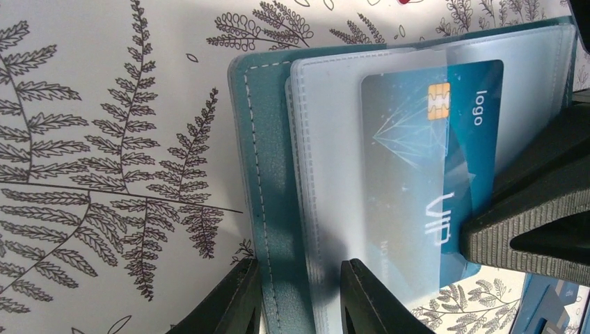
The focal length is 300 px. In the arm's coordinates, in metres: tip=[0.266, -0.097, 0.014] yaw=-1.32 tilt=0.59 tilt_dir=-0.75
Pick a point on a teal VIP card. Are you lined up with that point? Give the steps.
Teal VIP card: at (431, 107)
Spot straight below the gripper: (302, 275)
Error right in the image ~ 0.038 m
Error up in the image ~ 0.052 m
Image right, in the arm's axes = (cos(yaw), sin(yaw)) = (cos(-1.32), sin(-1.32)) = (0.248, -0.969)
Image up, in the arm's axes = (-sin(yaw), cos(yaw)) = (0.969, 0.248)
Move = error right * image right + error up * image up = 0.038 * (0.248, -0.969) + 0.052 * (0.969, 0.248) = (0.060, -0.024) m
New position = tip + move = (0.266, -0.097) + (0.060, -0.024) = (0.326, -0.121) m
Length of the move = sqrt(0.060**2 + (-0.024)**2) = 0.065 m
Lined up (within 0.02 m)? 0.065 >= 0.02, so no
